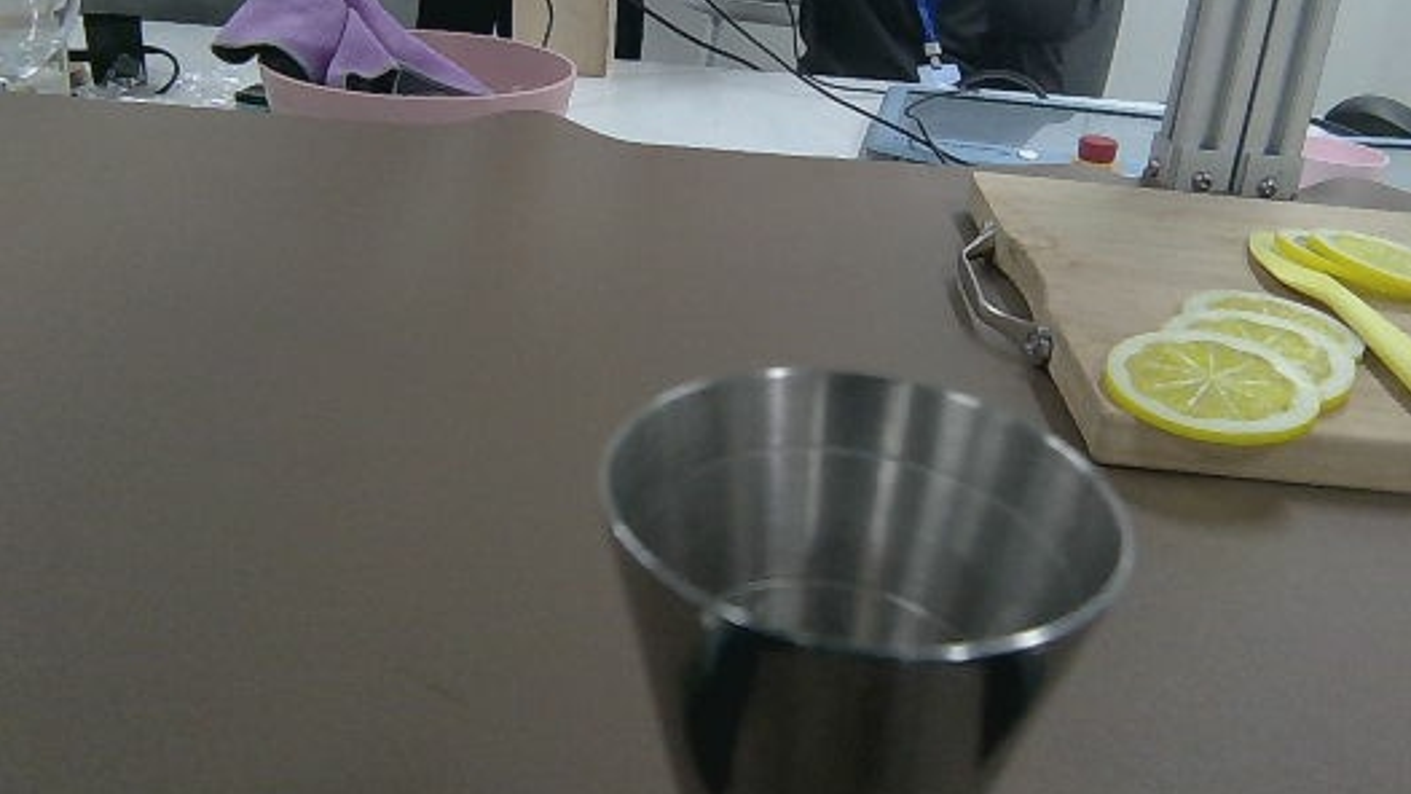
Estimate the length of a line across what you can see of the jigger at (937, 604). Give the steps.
Real span ≈ 4.4 cm
Edge pixels: (647, 672), (1130, 559)
Apparent span = √((1130 - 647)² + (672 - 559)²) = 496 px
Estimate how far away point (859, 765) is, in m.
0.101
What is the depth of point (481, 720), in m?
0.246
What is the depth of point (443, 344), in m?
0.402
